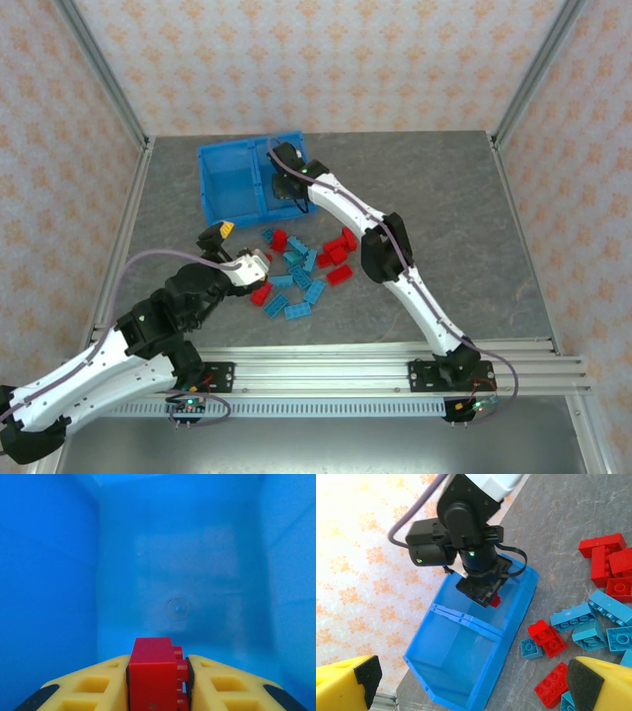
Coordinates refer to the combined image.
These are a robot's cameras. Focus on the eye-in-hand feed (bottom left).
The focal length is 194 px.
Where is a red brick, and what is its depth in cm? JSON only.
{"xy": [153, 672], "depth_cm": 7.4}
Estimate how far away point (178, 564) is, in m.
0.146
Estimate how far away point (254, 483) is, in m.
0.138
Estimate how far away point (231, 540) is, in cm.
14.0
